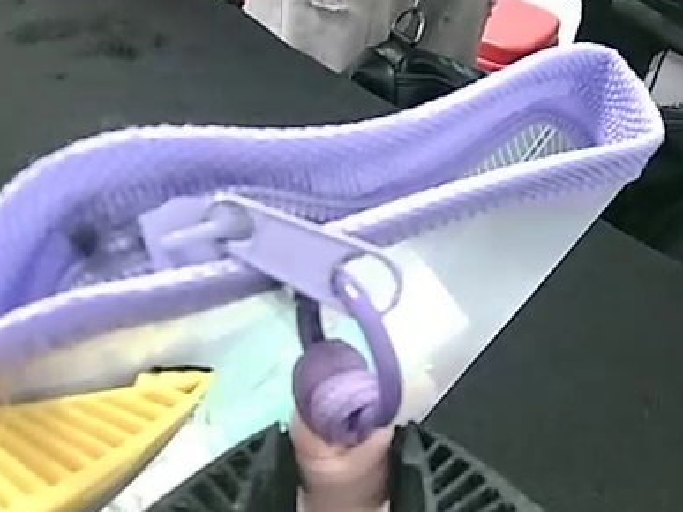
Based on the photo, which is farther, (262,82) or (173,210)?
(262,82)

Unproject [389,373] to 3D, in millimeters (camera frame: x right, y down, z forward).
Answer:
(7, 18, 124)

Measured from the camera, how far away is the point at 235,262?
120 millimetres

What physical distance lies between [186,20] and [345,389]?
507 mm

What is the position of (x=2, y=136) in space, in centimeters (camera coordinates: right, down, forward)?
(-18.3, -6.4, 44.8)

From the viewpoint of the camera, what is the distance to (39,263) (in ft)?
0.38

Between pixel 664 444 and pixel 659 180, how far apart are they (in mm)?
419

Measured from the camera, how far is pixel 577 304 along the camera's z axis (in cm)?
41.4

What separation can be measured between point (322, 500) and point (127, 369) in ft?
0.13

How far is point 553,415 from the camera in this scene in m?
0.36

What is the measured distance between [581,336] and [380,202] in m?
0.29

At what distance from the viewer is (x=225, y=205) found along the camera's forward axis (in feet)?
0.39

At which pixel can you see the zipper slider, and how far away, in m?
(240,233), 0.119 m

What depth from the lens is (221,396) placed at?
0.15m

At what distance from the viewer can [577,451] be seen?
1.129 feet

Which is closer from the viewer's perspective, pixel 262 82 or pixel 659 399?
pixel 659 399

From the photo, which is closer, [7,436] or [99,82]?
[7,436]

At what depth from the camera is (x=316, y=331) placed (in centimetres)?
12.8

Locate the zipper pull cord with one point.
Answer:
(339, 408)
